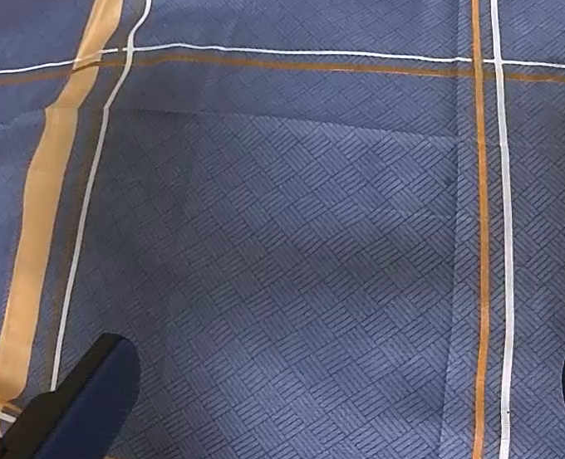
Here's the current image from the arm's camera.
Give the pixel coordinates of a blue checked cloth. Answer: <306, 186>
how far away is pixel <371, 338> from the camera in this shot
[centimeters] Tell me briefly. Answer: Somewhere near 18.7 centimeters.
